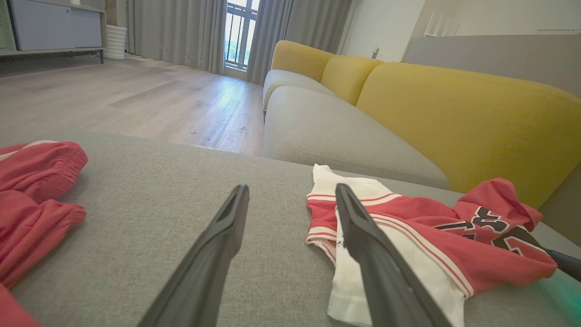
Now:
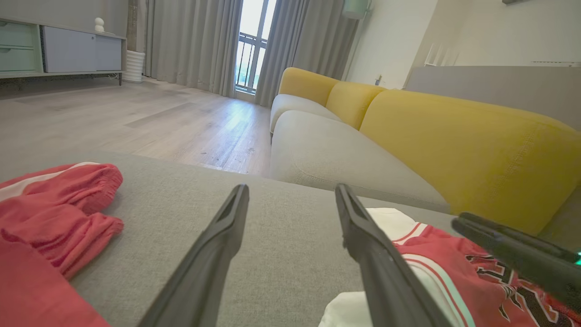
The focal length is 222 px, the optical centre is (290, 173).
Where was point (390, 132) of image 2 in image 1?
[388, 107]
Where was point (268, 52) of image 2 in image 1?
[259, 24]
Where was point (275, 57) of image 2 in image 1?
[266, 30]
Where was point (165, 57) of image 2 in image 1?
[149, 32]
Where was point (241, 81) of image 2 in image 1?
[231, 57]
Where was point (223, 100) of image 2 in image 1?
[212, 77]
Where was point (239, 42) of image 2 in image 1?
[228, 14]
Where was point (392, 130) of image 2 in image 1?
[391, 105]
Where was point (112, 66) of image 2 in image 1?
[92, 42]
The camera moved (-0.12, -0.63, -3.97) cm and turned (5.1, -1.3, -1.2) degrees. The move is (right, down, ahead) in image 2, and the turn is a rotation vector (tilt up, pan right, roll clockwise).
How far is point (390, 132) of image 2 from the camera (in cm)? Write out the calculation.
Match in image 1: (388, 107)
Lens distortion: small
Corrected for the turn = (388, 107) rotated by (-5.1, 1.3, 1.2) degrees = (393, 130)
Shift in x = 393 - 390 = 3 px, too small to triangulate
Depth ≈ 124.6 cm
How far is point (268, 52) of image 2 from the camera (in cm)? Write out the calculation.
Match in image 1: (259, 24)
Lens distortion: small
Corrected for the turn = (259, 24) rotated by (-5.1, 1.3, 1.2) degrees = (268, 51)
Shift in y = 51 - 52 = -1 px, too small to triangulate
Depth ≈ 326.6 cm
